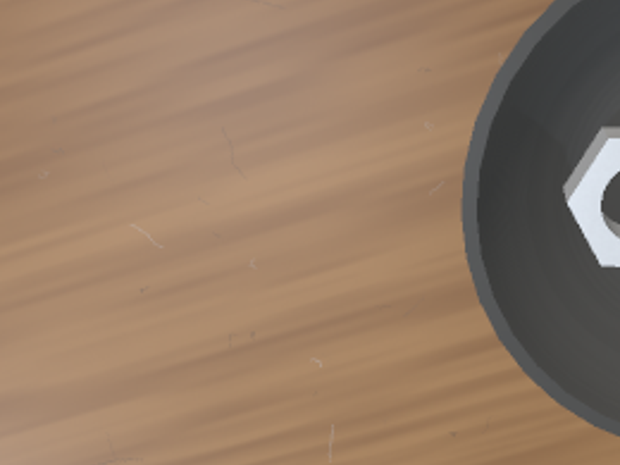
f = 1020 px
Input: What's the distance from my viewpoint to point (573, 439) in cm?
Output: It's roughly 22.6 cm from the lens.
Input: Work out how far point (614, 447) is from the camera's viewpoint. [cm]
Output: It's about 22.5 cm away.
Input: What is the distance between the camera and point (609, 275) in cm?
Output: Maybe 21.0 cm.
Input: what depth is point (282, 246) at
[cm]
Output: It's about 22.6 cm away.
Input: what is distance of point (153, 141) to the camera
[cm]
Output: It's 22.5 cm away.
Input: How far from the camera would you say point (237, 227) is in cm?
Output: Point (237, 227) sits about 22.7 cm away.
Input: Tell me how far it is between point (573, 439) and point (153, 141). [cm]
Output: Straight line: 11.4 cm.
